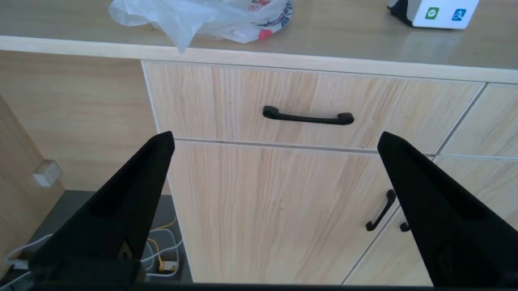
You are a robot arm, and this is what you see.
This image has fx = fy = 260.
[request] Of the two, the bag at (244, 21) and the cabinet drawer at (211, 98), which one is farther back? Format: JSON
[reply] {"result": "cabinet drawer"}
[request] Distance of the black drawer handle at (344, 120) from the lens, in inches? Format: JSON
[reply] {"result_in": 14.5}
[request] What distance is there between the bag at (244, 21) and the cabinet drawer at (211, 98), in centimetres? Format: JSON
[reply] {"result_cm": 11.2}
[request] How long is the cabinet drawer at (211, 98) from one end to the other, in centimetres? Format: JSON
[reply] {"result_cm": 42.1}
